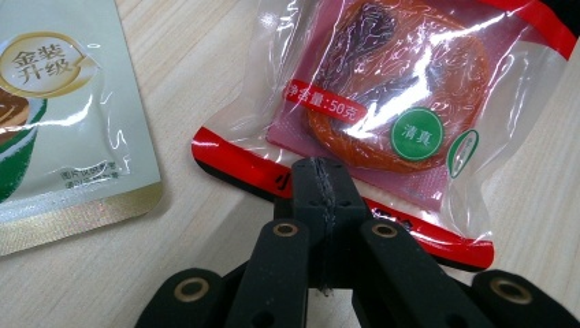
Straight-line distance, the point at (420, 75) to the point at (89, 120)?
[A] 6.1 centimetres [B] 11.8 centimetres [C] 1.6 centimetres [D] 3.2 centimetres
B
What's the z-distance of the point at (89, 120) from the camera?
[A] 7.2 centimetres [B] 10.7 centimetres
B
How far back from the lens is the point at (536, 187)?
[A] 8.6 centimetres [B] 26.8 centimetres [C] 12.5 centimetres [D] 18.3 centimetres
C
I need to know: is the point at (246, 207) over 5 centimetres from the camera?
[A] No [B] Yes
B
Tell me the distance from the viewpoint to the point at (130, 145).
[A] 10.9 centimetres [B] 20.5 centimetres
A
